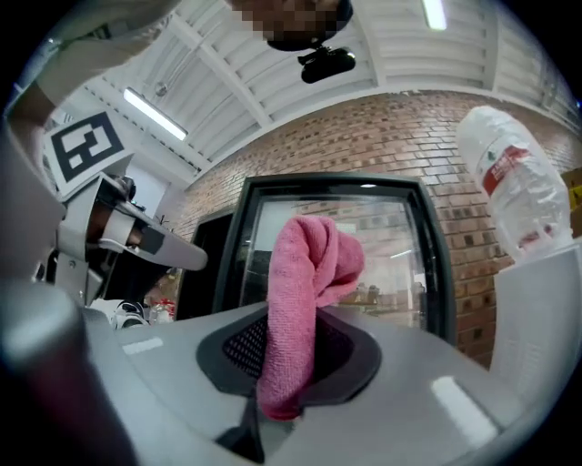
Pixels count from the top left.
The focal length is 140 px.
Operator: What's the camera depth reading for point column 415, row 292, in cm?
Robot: I'd estimate 16.2 cm.
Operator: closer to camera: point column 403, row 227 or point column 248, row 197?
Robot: Closer: point column 403, row 227
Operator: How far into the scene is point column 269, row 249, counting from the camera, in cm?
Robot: 23.3 cm.
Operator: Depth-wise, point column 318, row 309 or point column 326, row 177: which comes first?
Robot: Point column 318, row 309 is the nearer one.
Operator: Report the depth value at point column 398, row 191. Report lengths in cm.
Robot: 21.8 cm from the camera.
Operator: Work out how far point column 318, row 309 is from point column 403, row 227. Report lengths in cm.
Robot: They're about 21.8 cm apart.
